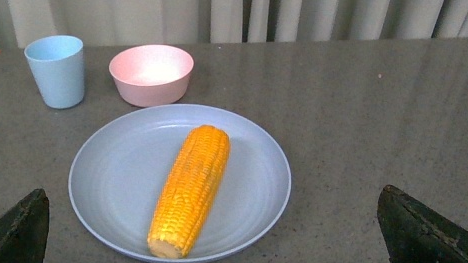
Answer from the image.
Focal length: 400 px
Please say distance from gripper finger tip until the corn at (195, 176).
Answer: 27.0 centimeters.
Quick check: fingertips to the plate at (120, 169), along the approach axis, how far?
Answer: 26.7 centimeters.
Could you tell me how far to the left or right the plate at (120, 169) is from the fingers?
Answer: Left: 7.3 centimeters.
